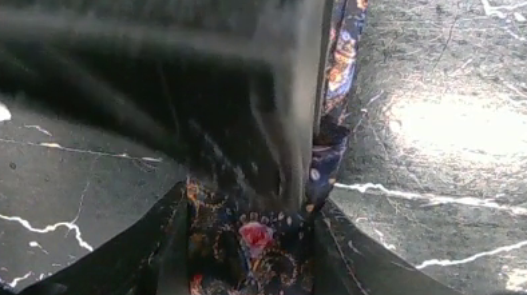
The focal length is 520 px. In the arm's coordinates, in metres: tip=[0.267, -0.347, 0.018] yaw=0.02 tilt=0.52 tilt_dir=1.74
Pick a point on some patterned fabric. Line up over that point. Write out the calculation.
Patterned fabric: at (250, 258)
Where the gripper would land: (256, 197)
Gap right in the image ~ 0.001 m
Gap up in the image ~ -0.006 m
Image right, in the arm's axes = (cos(yaw), sin(yaw)) = (cos(0.02), sin(0.02)) = (1.000, 0.020)
Image up, in the arm's axes = (-sin(yaw), cos(yaw)) = (-0.020, 1.000)
Move = gap right * image right + gap up * image up = 0.001 * (1.000, 0.020) + (-0.006) * (-0.020, 1.000) = (0.001, -0.006) m
New position = tip + move = (0.267, -0.347) + (0.001, -0.006) = (0.268, -0.353) m
Length of the move = sqrt(0.001**2 + (-0.006)**2) = 0.006 m
Lined up to begin with (within 0.02 m)? 0.006 < 0.02, so yes
